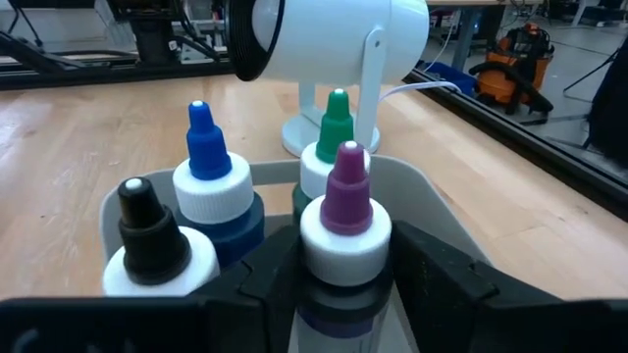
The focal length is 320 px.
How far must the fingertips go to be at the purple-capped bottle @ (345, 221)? 0.8 in.
